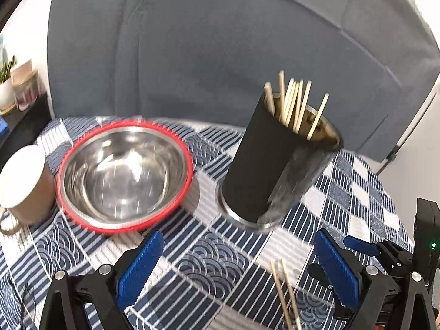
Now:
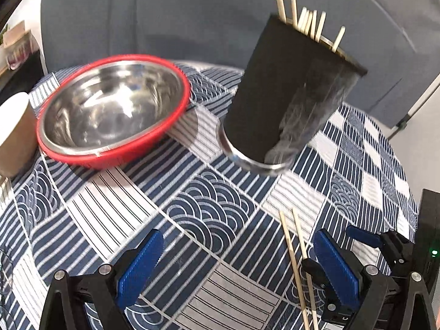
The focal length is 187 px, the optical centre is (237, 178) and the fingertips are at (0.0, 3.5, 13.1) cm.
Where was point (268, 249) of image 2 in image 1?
[261, 294]
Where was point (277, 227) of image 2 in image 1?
[268, 275]
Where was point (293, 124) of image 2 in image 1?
[280, 196]
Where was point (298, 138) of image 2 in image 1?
[285, 205]
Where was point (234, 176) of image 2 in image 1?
[231, 236]
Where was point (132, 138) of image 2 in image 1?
[150, 215]
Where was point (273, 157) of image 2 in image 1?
[264, 220]
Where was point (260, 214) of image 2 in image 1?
[254, 266]
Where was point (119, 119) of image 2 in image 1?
[131, 184]
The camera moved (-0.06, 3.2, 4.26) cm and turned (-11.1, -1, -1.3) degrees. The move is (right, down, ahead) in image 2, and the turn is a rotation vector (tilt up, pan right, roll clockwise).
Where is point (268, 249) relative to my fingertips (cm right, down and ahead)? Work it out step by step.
Match in image 1: (261, 294)
Lens distortion: too large to triangulate
Estimated depth ≈ 18.1 cm
Right of the camera ≈ 3.2 cm
Down from the camera ≈ 7.4 cm
Offset = (right, down, depth) − fingertips = (3.2, 7.4, 18.1) − (0.0, 3.5, 13.1) = (3.2, 3.9, 5.0) cm
Would the fingertips close on that exact spot? no
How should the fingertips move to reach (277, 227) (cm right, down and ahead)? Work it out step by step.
Match in image 1: (268, 275)
Lens distortion: too large to triangulate
Estimated depth ≈ 19.8 cm
Right of the camera ≈ 4.4 cm
Down from the camera ≈ 5.4 cm
Offset = (right, down, depth) − fingertips = (4.4, 5.4, 19.8) − (0.0, 3.5, 13.1) = (4.4, 1.9, 6.7) cm
Would the fingertips close on that exact spot? no
